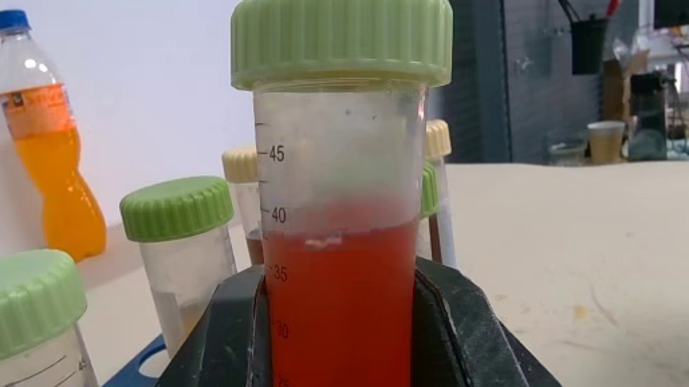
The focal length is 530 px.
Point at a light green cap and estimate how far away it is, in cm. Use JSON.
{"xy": [339, 34], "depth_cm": 6.5}
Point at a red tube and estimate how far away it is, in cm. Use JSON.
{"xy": [337, 311], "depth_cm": 7.6}
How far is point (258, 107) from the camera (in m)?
0.078
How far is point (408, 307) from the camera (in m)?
0.081
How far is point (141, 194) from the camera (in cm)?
16.3
